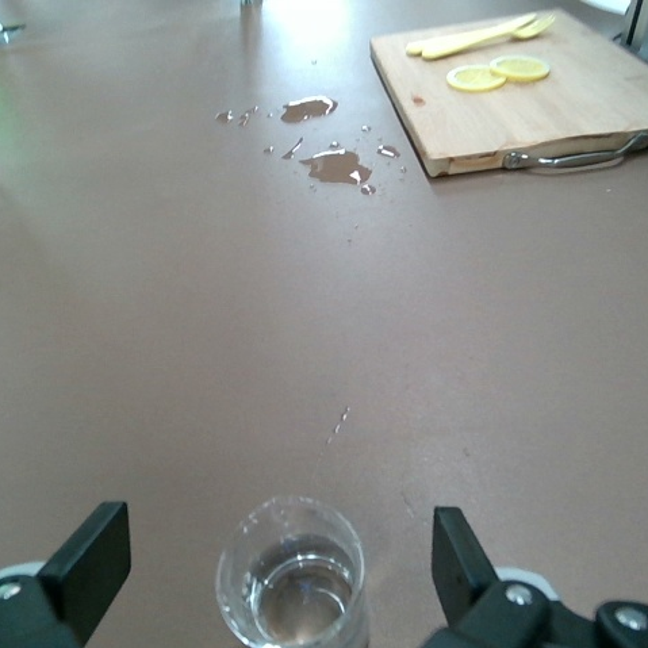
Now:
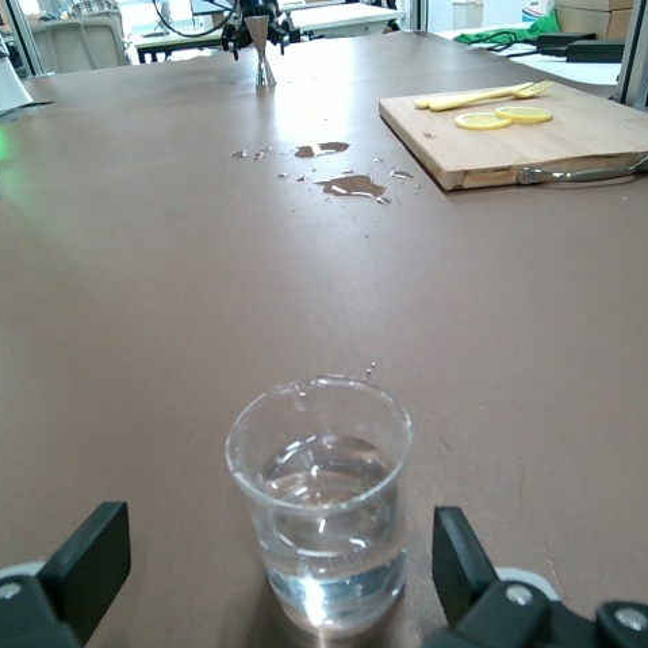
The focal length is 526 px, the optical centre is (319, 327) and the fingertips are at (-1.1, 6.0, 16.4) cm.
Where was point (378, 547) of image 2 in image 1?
[350, 627]
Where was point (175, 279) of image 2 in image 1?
[164, 293]
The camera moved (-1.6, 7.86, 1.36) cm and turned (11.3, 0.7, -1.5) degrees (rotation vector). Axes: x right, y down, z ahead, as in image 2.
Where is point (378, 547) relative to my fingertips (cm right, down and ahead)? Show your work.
Same point in image 1: (350, 627)
Lens distortion: small
Corrected for the turn = (350, 627) rotated by (-11.3, -0.7, 1.5) degrees = (337, 785)
Shift in y = 785 − 547 = 238 px
Pixels from centre = 785 − 327 = 458 px
Depth = (focal length × move down − pixels from centre × move ahead) / shift = (526 × 7.86 − 458 × 1.36) / 238 = (4134.36 − 622.88) / 238 = 3511.48 / 238 = 14.8 cm
Right of the camera = (x − centre x) × depth / focal length = (378 − 319) × 14.8 / 526 = 1.7 cm
Down from the camera = (y − centre y) × depth / focal length = (547 − 327) × 14.8 / 526 = 6.2 cm
From the fingertips = (right, down, depth) − fingertips = (1.7, 6.2, 14.8) − (-1.1, 6.0, 16.4) = (2.8, 0.2, -1.6) cm
Between the fingers? maybe
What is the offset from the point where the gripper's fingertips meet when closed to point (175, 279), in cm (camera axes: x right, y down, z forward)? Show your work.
Same point in image 1: (164, 293)
Lens distortion: small
Corrected for the turn = (164, 293) rotated by (-11.3, -0.7, 1.5) degrees = (156, 393)
Shift in y = 393 − 279 = 114 px
Pixels from centre = 393 − 327 = 66 px
Depth = (focal length × move down − pixels from centre × move ahead) / shift = (526 × 7.86 − 66 × 1.36) / 114 = (4134.36 − 89.76) / 114 = 4044.6 / 114 = 35.5 cm
Right of the camera = (x − centre x) × depth / focal length = (175 − 319) × 35.5 / 526 = -9.7 cm
Down from the camera = (y − centre y) × depth / focal length = (279 − 327) × 35.5 / 526 = -3.2 cm
From the fingertips = (right, down, depth) − fingertips = (-9.7, -3.2, 35.5) − (-1.1, 6.0, 16.4) = (-8.6, -9.2, 19.1) cm
Between the fingers? no
